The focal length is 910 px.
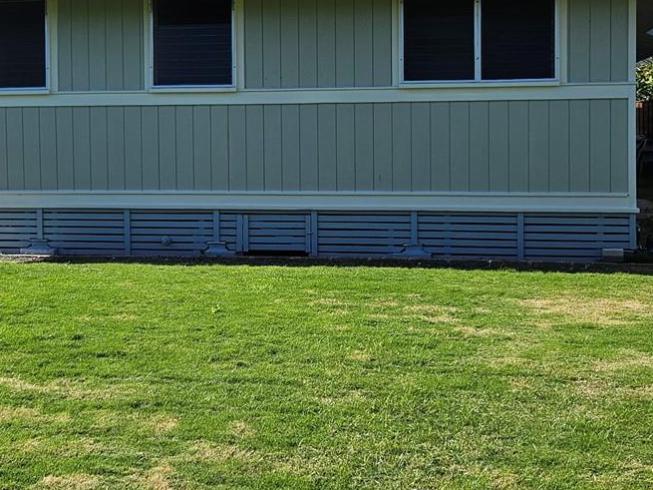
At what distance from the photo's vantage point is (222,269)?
9.17 metres

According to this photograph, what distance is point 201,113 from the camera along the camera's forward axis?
10358mm

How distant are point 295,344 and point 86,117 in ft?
18.3

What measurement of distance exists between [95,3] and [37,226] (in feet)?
8.91

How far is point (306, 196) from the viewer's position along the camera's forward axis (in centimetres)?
1031

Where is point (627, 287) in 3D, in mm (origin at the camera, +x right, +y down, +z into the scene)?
(2682, 363, 8335)

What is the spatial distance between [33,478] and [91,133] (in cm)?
718

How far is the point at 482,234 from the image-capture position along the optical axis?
10098 millimetres

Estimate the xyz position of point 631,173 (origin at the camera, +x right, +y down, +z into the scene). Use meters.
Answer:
(3.20, -0.77, 9.70)

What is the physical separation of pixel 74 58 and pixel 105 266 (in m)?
2.69

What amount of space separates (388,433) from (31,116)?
7.62 metres

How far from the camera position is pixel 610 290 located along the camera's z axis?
8.15 meters

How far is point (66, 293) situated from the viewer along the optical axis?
7.78 meters

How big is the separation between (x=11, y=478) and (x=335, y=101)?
22.5 ft

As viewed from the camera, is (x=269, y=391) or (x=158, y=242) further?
(x=158, y=242)

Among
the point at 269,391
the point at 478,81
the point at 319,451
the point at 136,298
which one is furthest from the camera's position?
the point at 478,81

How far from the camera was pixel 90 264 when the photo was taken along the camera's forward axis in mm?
9728

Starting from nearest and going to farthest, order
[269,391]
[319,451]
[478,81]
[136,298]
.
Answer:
1. [319,451]
2. [269,391]
3. [136,298]
4. [478,81]

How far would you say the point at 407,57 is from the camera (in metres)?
9.95

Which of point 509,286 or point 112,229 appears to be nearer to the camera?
point 509,286

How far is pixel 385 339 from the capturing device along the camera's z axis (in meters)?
6.27

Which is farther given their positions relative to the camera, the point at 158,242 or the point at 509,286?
the point at 158,242

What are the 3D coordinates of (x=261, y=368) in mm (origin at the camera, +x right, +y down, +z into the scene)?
(-391, 725, 5533)
